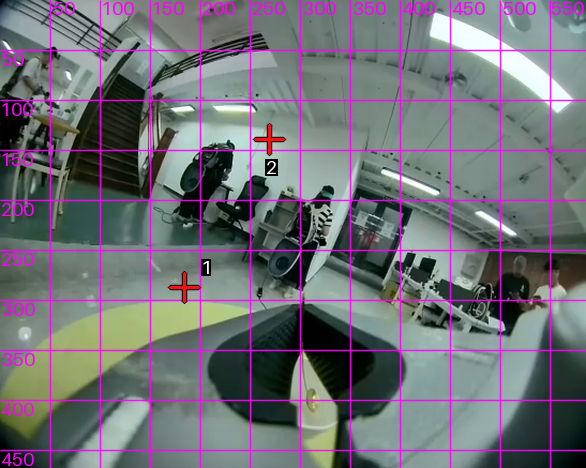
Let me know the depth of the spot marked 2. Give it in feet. Roughly 9.9 feet.
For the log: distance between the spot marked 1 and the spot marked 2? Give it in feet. Roughly 9.9 feet.
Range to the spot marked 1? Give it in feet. Roughly 4.7 feet.
